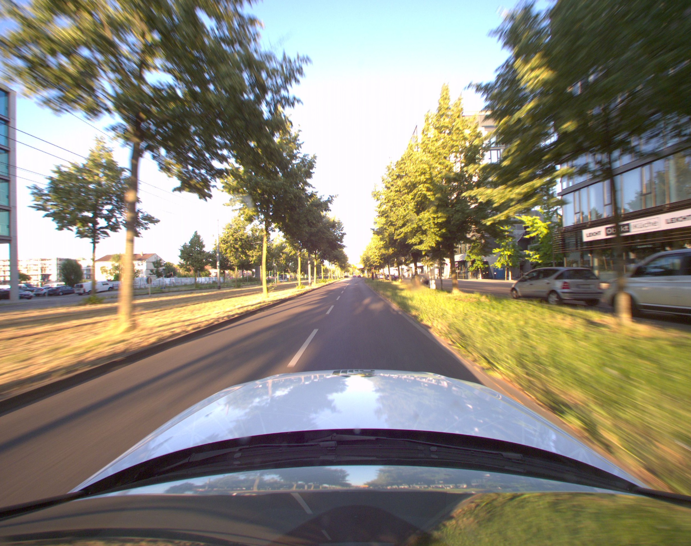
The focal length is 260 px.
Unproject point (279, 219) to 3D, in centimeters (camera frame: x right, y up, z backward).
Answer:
(-463, 338, -1697)

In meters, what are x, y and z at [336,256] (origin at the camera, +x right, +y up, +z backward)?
(-2.92, 3.31, -55.91)

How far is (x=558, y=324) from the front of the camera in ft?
22.0

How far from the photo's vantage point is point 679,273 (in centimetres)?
638

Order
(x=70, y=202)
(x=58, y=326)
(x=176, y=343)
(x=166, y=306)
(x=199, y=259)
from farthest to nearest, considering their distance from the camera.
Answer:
1. (x=199, y=259)
2. (x=70, y=202)
3. (x=166, y=306)
4. (x=58, y=326)
5. (x=176, y=343)

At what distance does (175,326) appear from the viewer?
6.74m

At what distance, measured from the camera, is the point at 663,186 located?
1677 cm

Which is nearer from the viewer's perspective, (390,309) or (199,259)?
(390,309)

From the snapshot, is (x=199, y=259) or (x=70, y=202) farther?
(x=199, y=259)

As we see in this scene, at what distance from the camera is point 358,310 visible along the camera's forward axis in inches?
428

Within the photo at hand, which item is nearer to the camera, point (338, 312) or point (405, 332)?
point (405, 332)

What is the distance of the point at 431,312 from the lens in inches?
333

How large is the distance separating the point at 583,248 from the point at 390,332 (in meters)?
24.3

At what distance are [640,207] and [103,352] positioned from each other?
93.1 feet

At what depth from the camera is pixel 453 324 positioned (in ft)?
21.1

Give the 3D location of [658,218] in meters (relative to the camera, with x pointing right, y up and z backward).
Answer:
(18.82, 3.19, -15.78)

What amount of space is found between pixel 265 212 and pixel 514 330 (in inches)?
521

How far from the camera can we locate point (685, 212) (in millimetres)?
14498

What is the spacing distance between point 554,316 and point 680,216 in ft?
49.6

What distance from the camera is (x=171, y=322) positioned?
755 centimetres

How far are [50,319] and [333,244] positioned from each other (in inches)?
1163

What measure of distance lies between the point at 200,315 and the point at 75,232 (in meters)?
13.1

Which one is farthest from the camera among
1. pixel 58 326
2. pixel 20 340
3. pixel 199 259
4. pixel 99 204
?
pixel 199 259
